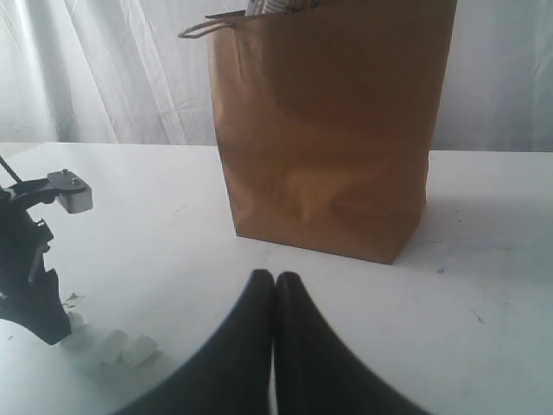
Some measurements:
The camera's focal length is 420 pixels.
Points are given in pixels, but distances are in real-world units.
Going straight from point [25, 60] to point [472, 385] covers 1518 mm.
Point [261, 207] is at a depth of 526 mm.
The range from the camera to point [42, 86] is 1391 mm.
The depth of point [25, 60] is 1371 mm.
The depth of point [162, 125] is 1182 mm.
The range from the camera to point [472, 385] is 320 mm.
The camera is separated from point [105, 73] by 1204 mm.
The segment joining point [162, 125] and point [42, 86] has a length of 513 mm.
